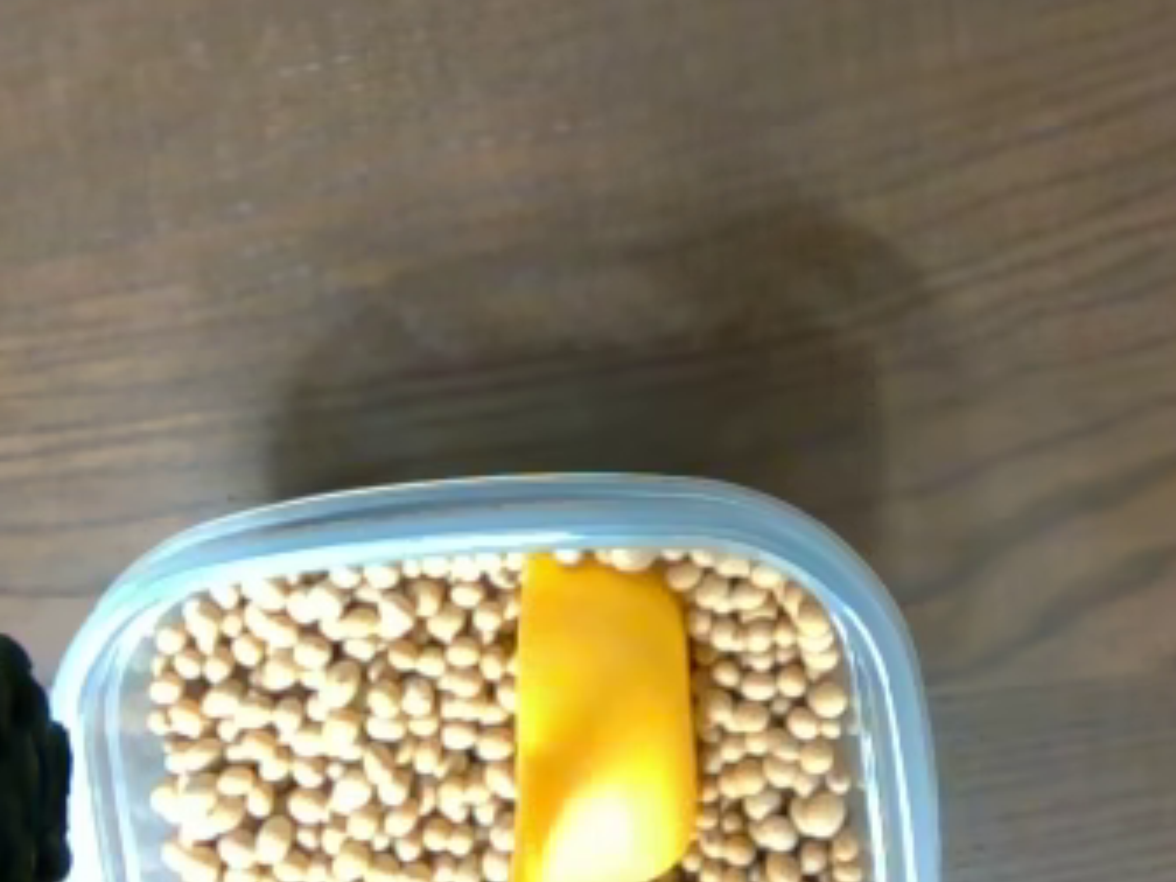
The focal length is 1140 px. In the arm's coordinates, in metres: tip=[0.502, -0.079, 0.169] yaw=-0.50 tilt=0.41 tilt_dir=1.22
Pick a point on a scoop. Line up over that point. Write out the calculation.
Scoop: at (603, 673)
Spot straight below the gripper: (625, 480)
Gap right in the picture ≈ -0.004 m
Gap up in the picture ≈ -0.036 m
Picture right, in the arm's axes = (cos(yaw), sin(yaw)) = (cos(-0.50), sin(-0.50)) = (0.878, -0.479)
Picture up, in the arm's axes = (-sin(yaw), cos(yaw)) = (0.479, 0.878)
Move = gap right * picture right + gap up * picture up = -0.004 * (0.878, -0.479) + (-0.036) * (0.479, 0.878) = (-0.021, -0.030) m
Goal = tip + move = (0.502, -0.079) + (-0.021, -0.030) = (0.481, -0.109) m
Length of the move = sqrt((-0.021)^2 + (-0.030)^2) = 0.037 m
Lined up before moving (within 0.02 m)? 0.037 >= 0.02, so no
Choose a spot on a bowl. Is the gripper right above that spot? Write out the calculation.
Bowl: at (547, 512)
Spot straight below the gripper: (625, 480)
Gap right in the picture ≈ -0.014 m
Gap up in the picture ≈ -0.006 m
Picture right, in the arm's axes = (cos(yaw), sin(yaw)) = (cos(-0.50), sin(-0.50)) = (0.878, -0.479)
Picture up, in the arm's axes = (-sin(yaw), cos(yaw)) = (0.479, 0.878)
Move = gap right * picture right + gap up * picture up = -0.014 * (0.878, -0.479) + (-0.006) * (0.479, 0.878) = (-0.015, 0.001) m
Goal = tip + move = (0.502, -0.079) + (-0.015, 0.001) = (0.487, -0.078) m
Length of the move = sqrt((-0.015)^2 + 0.001^2) = 0.015 m
Lined up (within 0.02 m)? 0.015 < 0.02, so yes
